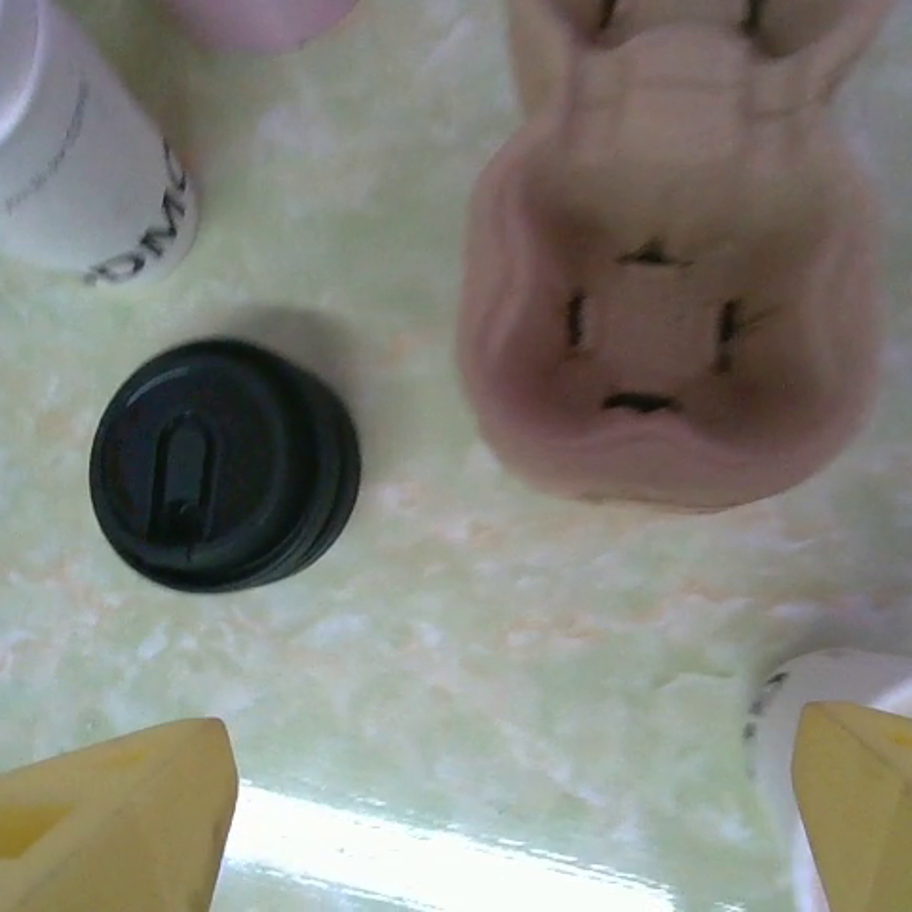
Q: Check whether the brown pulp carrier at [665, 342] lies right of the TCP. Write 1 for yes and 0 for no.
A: 1
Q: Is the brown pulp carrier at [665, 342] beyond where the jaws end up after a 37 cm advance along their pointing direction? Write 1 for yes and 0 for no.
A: 0
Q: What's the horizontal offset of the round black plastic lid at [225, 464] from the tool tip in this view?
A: Left 0.093 m
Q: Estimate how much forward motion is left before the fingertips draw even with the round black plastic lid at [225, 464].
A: 0.152 m
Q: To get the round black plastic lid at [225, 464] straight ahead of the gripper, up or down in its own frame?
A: Down
